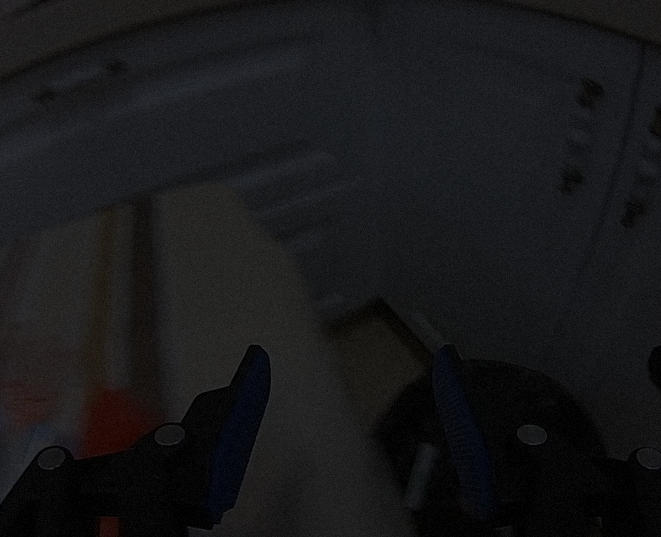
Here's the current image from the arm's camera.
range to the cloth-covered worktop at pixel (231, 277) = 28.1 centimeters
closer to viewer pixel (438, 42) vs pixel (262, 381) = pixel (262, 381)
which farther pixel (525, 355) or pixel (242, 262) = pixel (525, 355)
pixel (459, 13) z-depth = 40.4 centimeters
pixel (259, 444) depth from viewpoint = 18.5 centimeters
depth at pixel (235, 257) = 29.7 centimeters
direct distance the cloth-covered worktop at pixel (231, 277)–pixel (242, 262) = 1.7 centimeters
